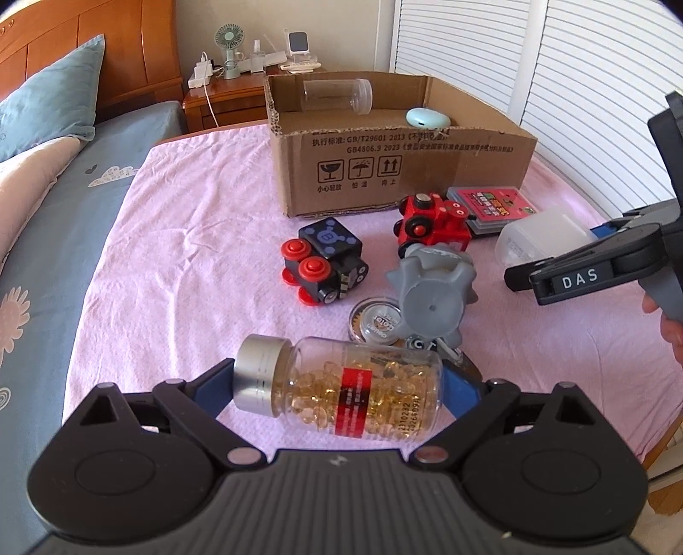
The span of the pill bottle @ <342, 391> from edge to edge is 0.04 m.
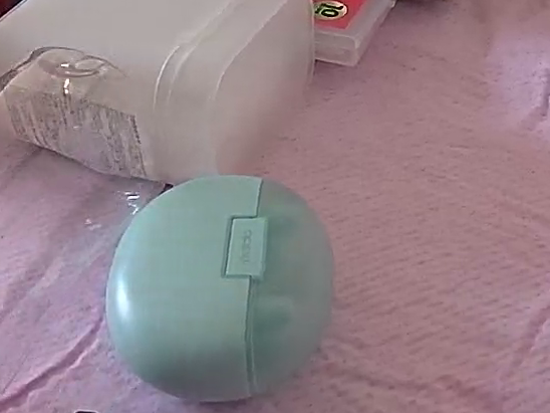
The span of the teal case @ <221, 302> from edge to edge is 0.05 m.
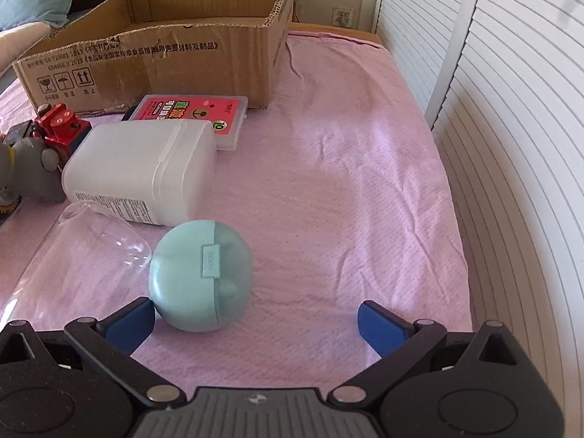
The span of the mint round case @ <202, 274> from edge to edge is 0.05 m.
